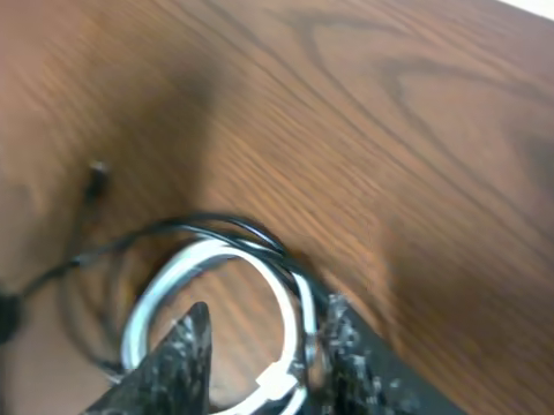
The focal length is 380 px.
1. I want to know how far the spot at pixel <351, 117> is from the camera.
About 264 mm.
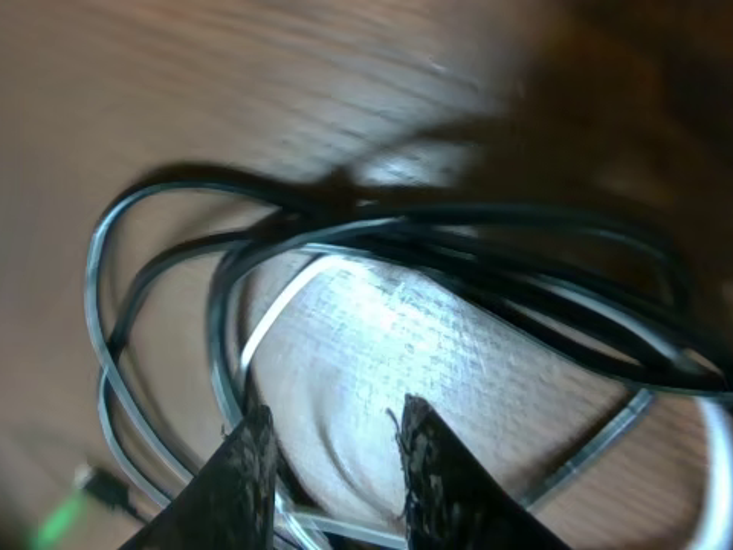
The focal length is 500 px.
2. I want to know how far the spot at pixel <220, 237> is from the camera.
About 127 mm.
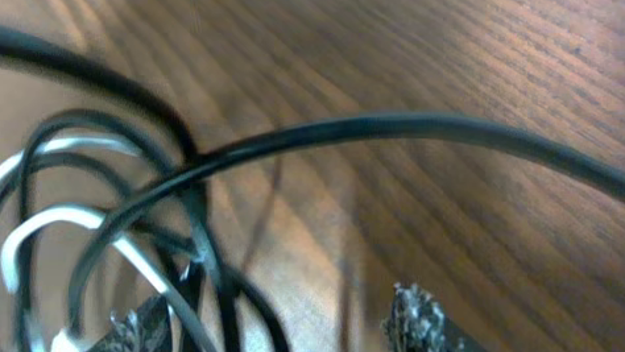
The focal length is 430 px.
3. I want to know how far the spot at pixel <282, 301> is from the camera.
About 163 mm.
